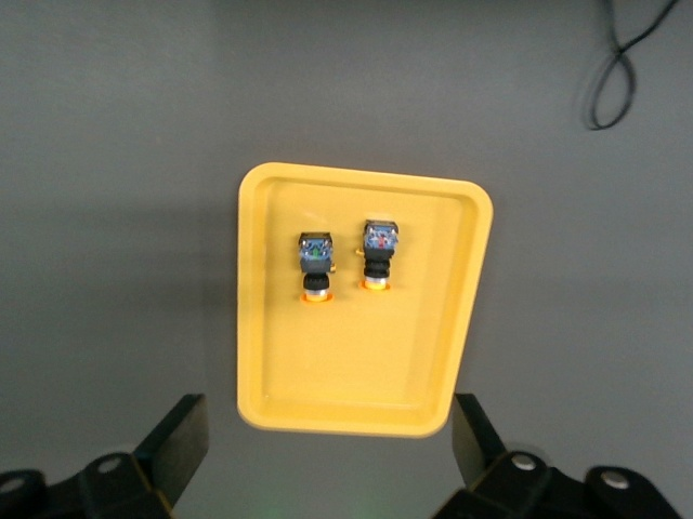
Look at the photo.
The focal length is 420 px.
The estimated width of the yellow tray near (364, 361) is 26.5 centimetres.
